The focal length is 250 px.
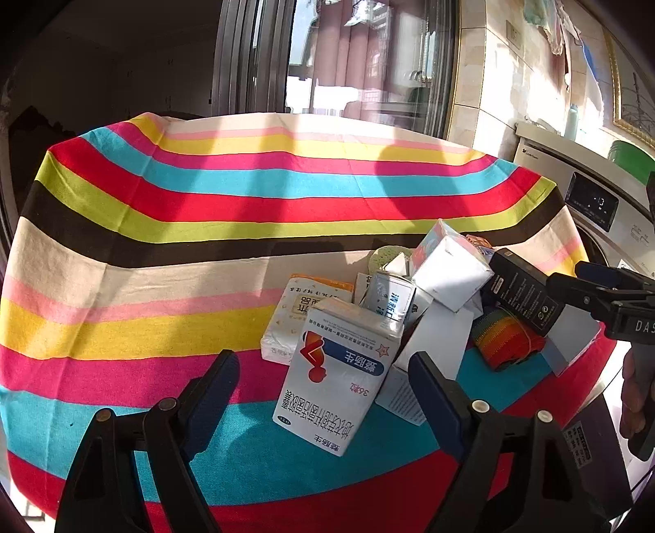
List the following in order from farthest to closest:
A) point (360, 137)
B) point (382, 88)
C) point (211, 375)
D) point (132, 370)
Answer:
point (382, 88) → point (360, 137) → point (132, 370) → point (211, 375)

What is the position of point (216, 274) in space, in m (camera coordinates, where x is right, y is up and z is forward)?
(-0.108, 0.009, 0.242)

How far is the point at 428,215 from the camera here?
0.42 m

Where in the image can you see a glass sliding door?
(369, 62)

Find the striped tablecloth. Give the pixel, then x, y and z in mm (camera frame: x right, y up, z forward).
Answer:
(164,319), at (-135, -31, 184)

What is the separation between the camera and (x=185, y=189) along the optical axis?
334 mm

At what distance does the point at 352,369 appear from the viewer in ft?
0.36

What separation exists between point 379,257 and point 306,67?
1.883 ft

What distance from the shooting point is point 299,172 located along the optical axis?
42.1 cm

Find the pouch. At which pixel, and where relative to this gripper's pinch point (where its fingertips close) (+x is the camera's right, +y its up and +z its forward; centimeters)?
[504,339], offset (14.5, -1.0, 2.9)

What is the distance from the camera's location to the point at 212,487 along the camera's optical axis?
0.09 metres

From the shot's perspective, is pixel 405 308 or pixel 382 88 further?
pixel 382 88

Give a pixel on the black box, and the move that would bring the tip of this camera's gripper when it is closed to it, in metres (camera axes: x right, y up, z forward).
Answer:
[524,290], offset (0.172, 0.028, 0.034)

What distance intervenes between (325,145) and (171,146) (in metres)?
0.30

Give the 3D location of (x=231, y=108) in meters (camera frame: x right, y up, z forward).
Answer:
(-0.206, 0.392, 0.437)

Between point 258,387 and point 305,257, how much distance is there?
16.6cm

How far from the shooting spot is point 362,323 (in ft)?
0.37

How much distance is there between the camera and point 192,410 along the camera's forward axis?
0.07 meters

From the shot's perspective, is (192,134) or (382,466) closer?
(382,466)

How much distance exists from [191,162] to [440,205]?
0.47 metres

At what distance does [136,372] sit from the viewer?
0.14 m
